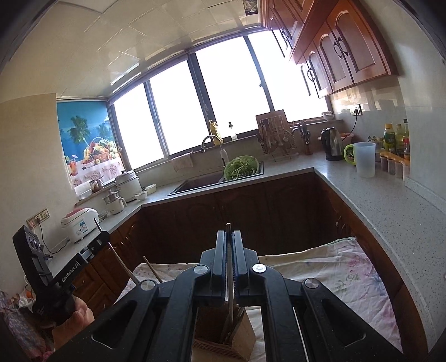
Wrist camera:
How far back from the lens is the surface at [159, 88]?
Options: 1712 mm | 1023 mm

1712 mm

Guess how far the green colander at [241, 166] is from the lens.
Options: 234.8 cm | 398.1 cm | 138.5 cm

138.5 cm

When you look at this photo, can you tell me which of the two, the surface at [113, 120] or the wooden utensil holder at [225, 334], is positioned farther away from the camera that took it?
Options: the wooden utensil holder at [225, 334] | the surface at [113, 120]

the surface at [113, 120]

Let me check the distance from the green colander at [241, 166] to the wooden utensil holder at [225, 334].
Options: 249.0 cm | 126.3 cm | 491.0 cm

126.3 cm

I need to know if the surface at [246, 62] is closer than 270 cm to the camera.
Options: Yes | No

Yes

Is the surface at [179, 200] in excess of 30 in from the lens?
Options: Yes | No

Yes

